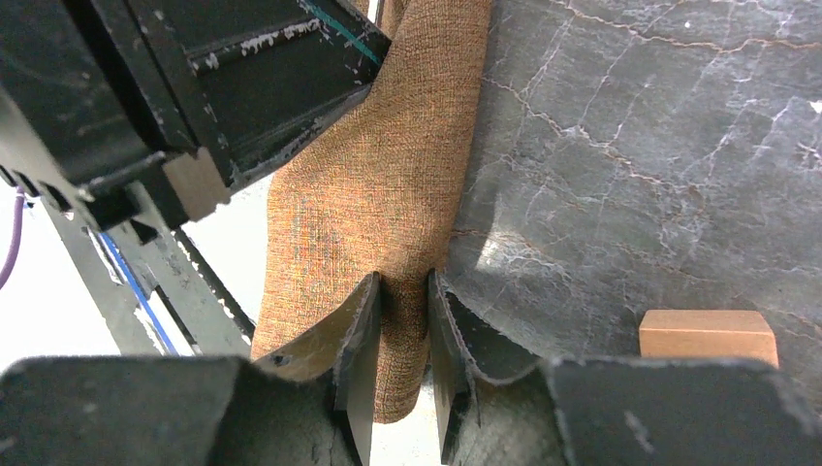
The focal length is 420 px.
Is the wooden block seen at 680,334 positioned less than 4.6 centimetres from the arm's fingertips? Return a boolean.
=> false
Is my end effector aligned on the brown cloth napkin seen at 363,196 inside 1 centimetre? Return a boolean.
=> false
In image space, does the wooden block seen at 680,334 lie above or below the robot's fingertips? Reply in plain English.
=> The wooden block seen at 680,334 appears below the robot's fingertips in the picture.
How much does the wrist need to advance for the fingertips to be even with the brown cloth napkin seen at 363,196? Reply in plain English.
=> Ignoring sideways offset, the brown cloth napkin seen at 363,196 is ahead of the fingertips along the gripper's axis by 2.1 centimetres.
